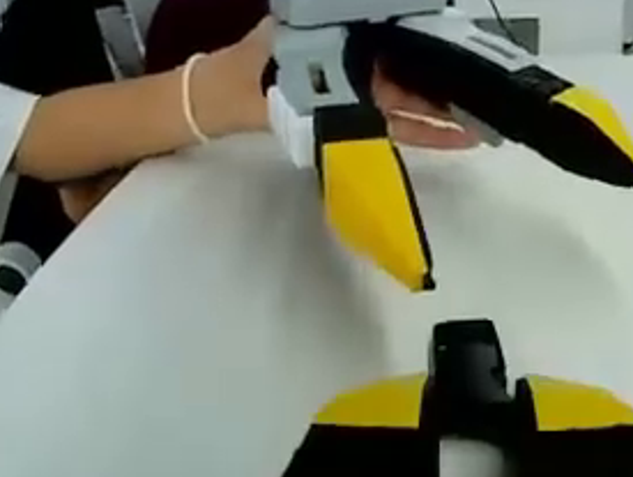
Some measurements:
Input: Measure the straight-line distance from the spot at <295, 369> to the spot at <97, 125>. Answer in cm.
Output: 25.9 cm
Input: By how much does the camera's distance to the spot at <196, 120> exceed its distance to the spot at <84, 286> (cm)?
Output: 8.1 cm
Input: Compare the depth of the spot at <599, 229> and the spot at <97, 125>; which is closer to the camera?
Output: the spot at <599, 229>
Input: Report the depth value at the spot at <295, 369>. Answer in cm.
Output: 15.5 cm
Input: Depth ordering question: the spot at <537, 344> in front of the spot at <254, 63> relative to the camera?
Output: yes
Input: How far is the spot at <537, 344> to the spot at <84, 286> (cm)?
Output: 19.6 cm
